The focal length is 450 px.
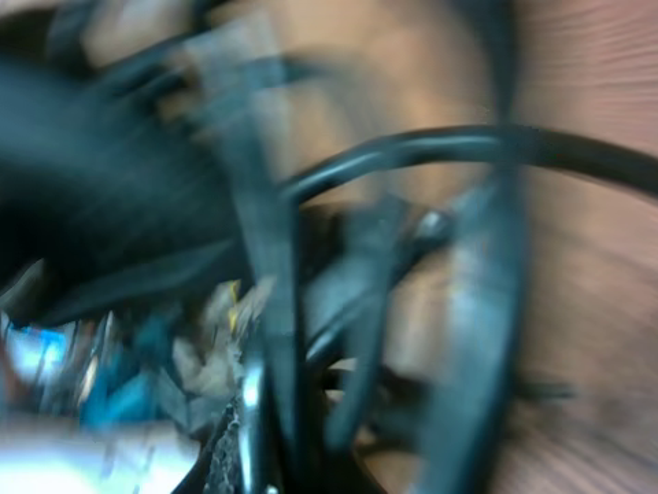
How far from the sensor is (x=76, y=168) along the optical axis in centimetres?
6.9

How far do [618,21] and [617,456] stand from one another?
344mm

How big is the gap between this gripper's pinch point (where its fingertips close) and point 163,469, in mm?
294

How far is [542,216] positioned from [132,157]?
14.82 inches

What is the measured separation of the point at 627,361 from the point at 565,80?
0.257 m

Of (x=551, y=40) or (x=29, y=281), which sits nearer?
(x=29, y=281)

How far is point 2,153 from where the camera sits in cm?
6.7

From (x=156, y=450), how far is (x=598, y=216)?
37.9cm

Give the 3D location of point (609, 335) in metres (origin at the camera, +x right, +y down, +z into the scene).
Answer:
(0.184, 0.058, 0.306)

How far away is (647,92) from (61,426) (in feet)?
1.676

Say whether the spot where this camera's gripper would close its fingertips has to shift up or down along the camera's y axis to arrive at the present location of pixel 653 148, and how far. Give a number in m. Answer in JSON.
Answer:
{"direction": "up", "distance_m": 0.103}

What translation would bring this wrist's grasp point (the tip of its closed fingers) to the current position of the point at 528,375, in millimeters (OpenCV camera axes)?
(155, 61, 247)

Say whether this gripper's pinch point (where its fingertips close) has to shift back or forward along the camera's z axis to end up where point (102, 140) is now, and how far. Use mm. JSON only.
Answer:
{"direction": "back", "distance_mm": 26}

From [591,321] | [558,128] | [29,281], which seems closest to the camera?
[29,281]

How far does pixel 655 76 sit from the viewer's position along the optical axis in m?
0.348

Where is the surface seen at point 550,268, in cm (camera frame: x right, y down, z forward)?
(17.1, 1.7, 35.9)

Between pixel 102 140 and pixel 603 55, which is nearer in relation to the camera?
pixel 102 140

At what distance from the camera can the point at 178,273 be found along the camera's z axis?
0.084m

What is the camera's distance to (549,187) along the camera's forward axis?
15.27 inches

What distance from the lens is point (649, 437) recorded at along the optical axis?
0.269 metres

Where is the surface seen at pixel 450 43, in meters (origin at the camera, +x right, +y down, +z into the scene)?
(0.159, -0.270, 0.598)

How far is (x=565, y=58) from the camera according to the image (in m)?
0.426

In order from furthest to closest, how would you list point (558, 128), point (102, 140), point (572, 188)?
point (558, 128)
point (572, 188)
point (102, 140)

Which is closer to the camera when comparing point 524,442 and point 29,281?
point 29,281

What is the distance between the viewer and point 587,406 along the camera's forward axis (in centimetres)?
30.1

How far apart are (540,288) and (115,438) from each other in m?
0.350

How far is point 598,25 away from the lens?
40.9 cm
